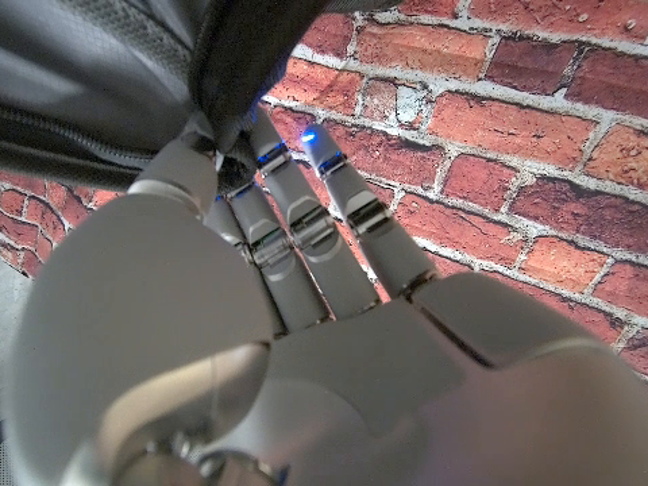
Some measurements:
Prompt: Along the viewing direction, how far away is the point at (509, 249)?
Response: About 48.4 cm.

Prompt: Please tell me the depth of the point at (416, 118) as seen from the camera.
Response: About 47.0 cm.

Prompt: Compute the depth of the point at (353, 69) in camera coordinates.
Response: About 47.8 cm.

